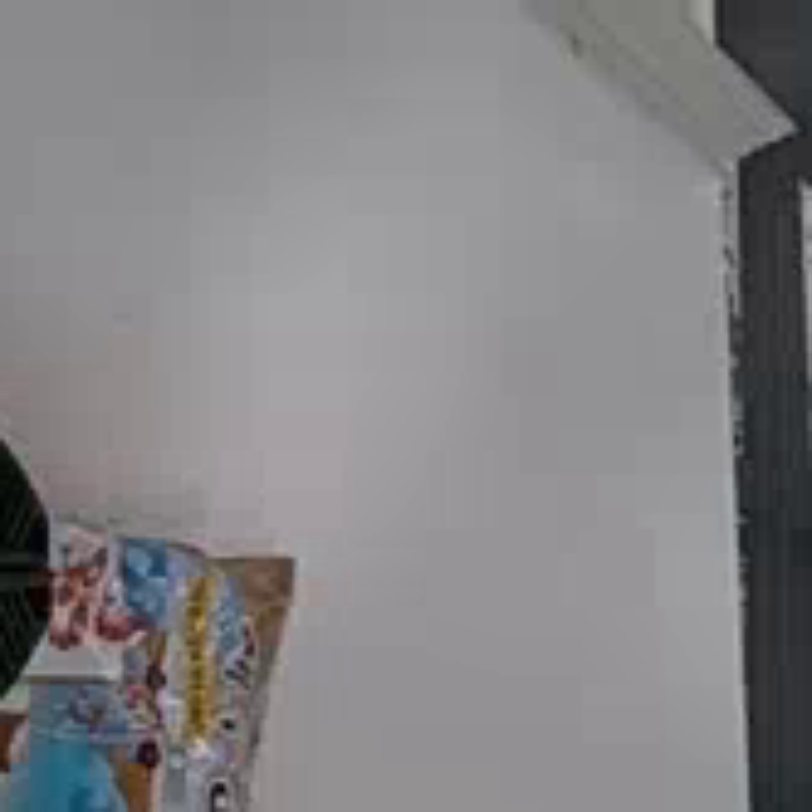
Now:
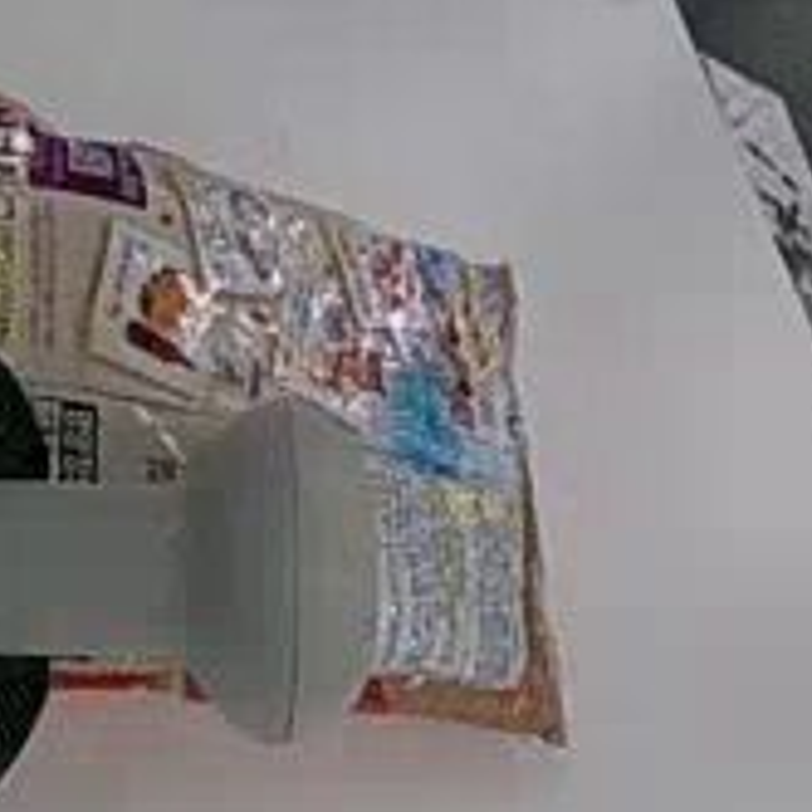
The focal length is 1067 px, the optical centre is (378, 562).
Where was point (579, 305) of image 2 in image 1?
[453, 572]
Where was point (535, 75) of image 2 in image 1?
[509, 273]
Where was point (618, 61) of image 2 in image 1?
[623, 268]
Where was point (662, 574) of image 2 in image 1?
out of view
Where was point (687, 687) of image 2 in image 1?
out of view
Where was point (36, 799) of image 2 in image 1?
out of view
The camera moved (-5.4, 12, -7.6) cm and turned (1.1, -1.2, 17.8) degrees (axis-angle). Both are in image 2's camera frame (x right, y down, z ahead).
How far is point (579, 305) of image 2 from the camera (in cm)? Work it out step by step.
In image 1: (453, 572)
Lens distortion: small
Without the rotation = (453, 572) rotated by (-1.1, 1.2, -17.8) degrees = (478, 565)
Disparity in y = 565 - 305 = 260 px
Pixels from centre = 565 - 562 = 3 px
Depth = (focal length * move down - pixels from centre * move ahead) / disparity = (1067 * 12 - 3 * (-7.6)) / 260 = (12804 - (-22.8)) / 260 = 12826.8 / 260 = 49.3 cm
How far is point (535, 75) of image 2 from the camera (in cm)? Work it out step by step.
In image 1: (509, 273)
Lens distortion: small
Without the rotation = (509, 273) rotated by (-1.1, 1.2, -17.8) degrees = (439, 265)
Disparity in y = 265 - 75 = 190 px
Pixels from centre = 265 - 562 = -297 px
Depth = (focal length * move down - pixels from centre * move ahead) / disparity = (1067 * 12 - (-297) * (-7.6)) / 190 = (12804 - 2257.2) / 190 = 10546.8 / 190 = 55.5 cm
